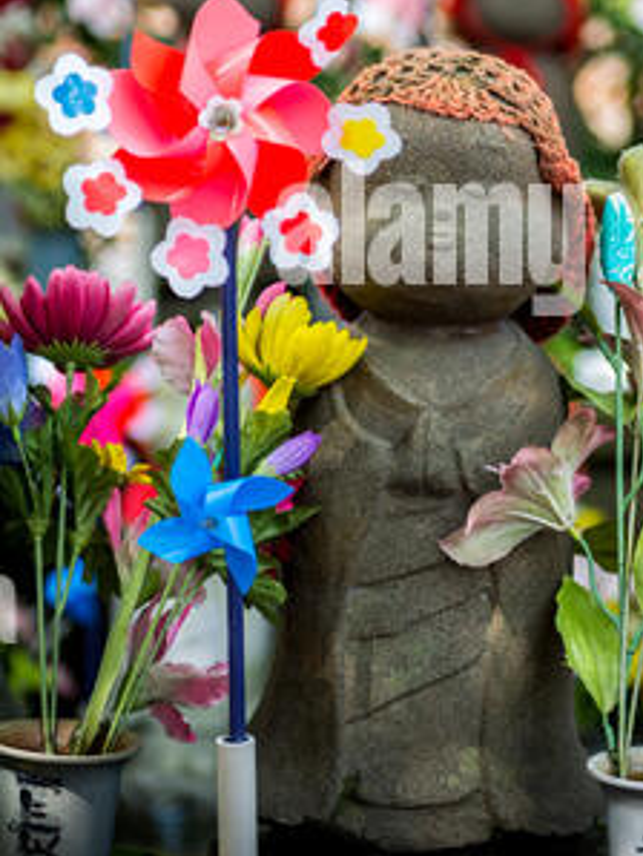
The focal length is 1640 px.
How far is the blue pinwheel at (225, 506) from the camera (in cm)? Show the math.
Edge pixels: (201, 445), (153, 555)
True size ≈ 9.1 cm
Size in pixels = √((201 − 153)² + (555 − 445)²) = 120 px
Depth = focal length × true size / size in pixels = 1640 × 9.1 / 120 = 124.4 cm
